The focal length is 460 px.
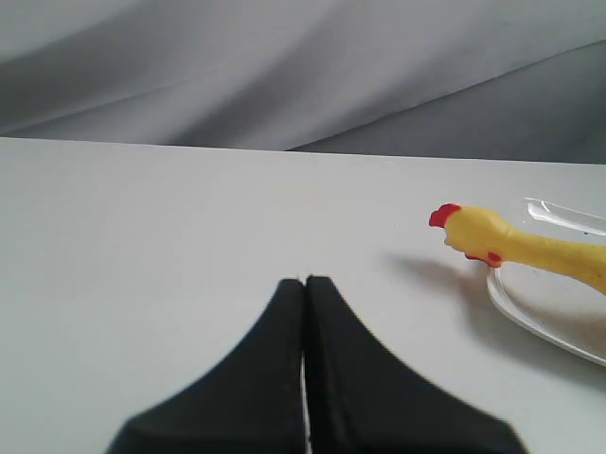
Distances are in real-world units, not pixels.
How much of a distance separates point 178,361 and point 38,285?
0.153 m

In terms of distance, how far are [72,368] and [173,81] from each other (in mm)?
446

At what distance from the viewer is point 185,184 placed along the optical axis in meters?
0.544

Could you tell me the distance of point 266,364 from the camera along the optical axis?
0.075 meters

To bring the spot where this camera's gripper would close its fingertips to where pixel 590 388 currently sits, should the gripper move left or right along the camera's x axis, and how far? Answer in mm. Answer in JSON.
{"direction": "right", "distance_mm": 198}

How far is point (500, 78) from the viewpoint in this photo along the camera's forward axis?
2.412 ft

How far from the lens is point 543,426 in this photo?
0.298m

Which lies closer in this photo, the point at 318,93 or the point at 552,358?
the point at 552,358

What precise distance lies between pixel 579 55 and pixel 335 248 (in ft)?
1.818

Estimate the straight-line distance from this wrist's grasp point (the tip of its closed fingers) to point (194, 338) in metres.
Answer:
0.236

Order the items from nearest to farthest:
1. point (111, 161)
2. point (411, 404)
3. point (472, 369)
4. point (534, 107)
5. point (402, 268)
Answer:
1. point (411, 404)
2. point (472, 369)
3. point (402, 268)
4. point (111, 161)
5. point (534, 107)

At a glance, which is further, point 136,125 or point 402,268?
point 136,125

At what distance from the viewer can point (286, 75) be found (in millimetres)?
670

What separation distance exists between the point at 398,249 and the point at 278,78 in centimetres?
33.4

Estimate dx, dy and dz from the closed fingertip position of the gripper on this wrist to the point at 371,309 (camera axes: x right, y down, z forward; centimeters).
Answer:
(5.7, 5.4, 26.5)

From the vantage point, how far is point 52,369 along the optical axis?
30.9 centimetres

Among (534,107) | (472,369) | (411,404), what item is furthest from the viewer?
(534,107)

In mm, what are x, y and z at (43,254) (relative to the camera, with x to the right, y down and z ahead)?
(-229, 44, 418)

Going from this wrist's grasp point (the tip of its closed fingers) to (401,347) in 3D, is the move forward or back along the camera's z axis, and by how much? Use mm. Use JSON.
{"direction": "forward", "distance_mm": 230}

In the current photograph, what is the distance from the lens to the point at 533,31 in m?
0.690

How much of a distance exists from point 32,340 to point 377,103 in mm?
555

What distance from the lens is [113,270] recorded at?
401 mm

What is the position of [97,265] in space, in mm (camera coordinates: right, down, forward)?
(-177, 52, 408)

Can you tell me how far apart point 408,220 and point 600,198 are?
0.927 ft

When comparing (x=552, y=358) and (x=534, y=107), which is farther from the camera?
(x=534, y=107)

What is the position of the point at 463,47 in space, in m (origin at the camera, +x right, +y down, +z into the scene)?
(0.238, -0.232, 0.687)

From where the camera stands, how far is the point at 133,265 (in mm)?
407
